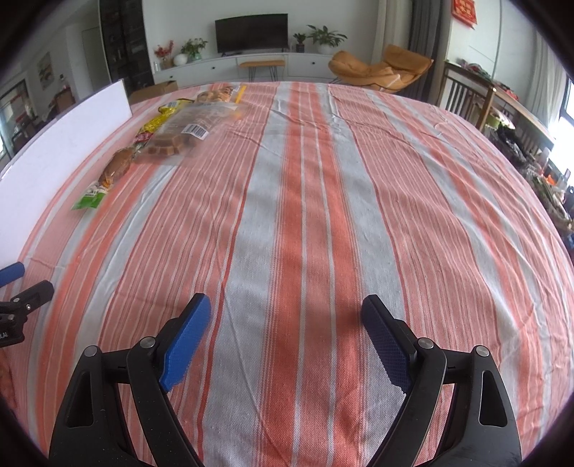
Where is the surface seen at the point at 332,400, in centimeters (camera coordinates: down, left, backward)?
(8.1, -2.4, -8.6)

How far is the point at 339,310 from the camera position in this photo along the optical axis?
117mm

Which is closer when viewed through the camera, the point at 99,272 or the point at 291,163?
the point at 99,272

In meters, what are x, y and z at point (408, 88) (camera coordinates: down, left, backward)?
(-1.540, -1.275, -1.628)

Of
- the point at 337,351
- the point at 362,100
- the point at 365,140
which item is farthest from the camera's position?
the point at 362,100

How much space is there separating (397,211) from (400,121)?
231 mm

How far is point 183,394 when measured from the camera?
86 millimetres

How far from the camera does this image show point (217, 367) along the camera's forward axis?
97 mm

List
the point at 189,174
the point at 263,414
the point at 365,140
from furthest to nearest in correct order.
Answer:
the point at 365,140 > the point at 189,174 > the point at 263,414

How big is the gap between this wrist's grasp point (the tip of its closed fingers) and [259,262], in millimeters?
28

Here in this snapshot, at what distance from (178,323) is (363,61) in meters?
2.961

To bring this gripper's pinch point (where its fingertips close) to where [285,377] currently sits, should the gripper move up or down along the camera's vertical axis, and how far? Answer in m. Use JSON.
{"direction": "down", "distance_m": 0.033}

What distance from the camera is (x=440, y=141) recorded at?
0.261 m

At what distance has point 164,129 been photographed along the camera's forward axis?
22.2 centimetres

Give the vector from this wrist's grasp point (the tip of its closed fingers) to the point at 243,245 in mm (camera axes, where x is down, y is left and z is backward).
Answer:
(-31, 28, -16)

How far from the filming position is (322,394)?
0.089 meters

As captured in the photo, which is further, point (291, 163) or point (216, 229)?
point (291, 163)

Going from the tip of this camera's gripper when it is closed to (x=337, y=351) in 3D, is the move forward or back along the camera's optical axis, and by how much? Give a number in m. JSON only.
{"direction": "back", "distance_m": 0.026}

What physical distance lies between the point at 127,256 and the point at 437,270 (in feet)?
0.753

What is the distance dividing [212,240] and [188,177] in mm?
88

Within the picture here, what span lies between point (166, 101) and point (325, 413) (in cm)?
58.9

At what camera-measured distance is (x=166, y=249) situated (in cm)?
14.3

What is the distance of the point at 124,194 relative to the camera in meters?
0.186

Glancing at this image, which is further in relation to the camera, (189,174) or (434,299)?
(189,174)

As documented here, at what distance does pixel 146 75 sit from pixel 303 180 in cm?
341.4

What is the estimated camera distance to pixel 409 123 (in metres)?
0.292

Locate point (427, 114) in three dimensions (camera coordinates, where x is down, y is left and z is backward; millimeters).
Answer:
(-261, -304, -344)
